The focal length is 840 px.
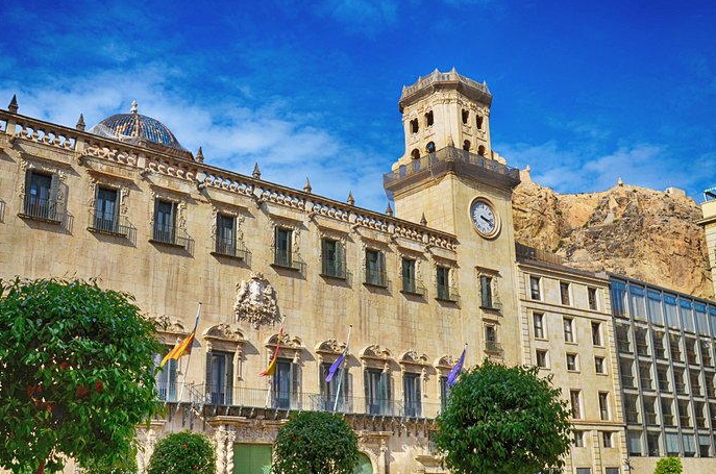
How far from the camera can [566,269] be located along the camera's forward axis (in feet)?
180

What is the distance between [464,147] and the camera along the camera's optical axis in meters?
52.8

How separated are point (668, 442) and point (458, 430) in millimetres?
31307

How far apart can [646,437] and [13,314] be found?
153 feet

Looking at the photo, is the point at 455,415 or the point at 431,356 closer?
the point at 455,415

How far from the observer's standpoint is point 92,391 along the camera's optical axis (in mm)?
19229

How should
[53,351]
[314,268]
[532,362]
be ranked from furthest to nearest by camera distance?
[532,362]
[314,268]
[53,351]

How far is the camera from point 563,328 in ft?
174

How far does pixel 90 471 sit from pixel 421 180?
95.5ft

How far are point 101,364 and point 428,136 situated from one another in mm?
36607

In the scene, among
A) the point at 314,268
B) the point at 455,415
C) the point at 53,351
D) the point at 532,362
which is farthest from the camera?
the point at 532,362

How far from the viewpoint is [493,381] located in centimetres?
3212

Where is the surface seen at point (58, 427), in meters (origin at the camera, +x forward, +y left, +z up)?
(19.38, 6.93, -4.42)

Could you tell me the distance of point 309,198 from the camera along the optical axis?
42765 millimetres

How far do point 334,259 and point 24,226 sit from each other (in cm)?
1574

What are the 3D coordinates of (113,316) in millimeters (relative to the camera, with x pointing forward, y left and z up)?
(20408, 5968, -1930)

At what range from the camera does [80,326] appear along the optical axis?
1988 centimetres

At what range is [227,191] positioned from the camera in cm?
3962

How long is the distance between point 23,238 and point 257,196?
38.0 ft

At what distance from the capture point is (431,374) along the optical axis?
45612 millimetres

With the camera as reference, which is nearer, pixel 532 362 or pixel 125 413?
pixel 125 413

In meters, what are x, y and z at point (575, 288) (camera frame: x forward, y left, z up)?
(54.99, -14.32, -3.36)
